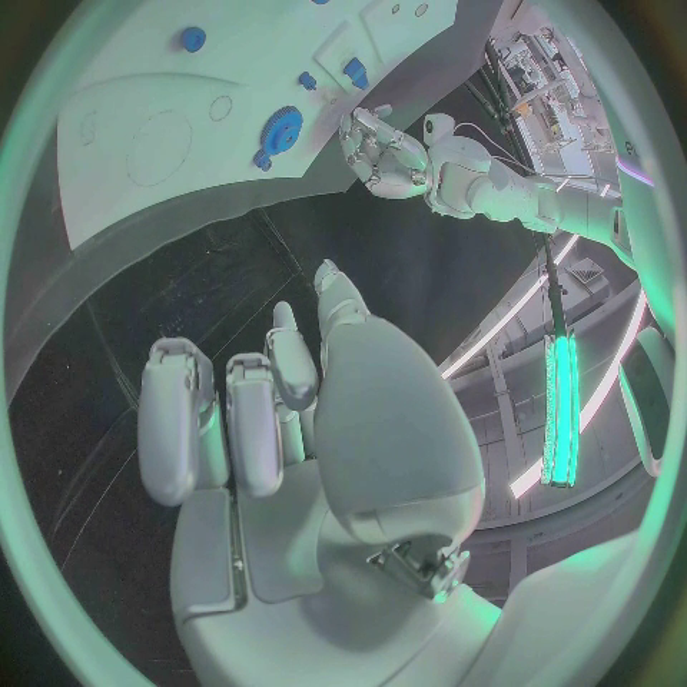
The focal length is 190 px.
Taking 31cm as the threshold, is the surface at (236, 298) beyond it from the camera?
yep
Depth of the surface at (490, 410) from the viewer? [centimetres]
215.8cm
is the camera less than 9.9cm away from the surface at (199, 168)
nope
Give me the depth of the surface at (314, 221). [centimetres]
91.6cm
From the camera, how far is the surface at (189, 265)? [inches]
23.4in
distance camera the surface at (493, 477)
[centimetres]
192.9cm
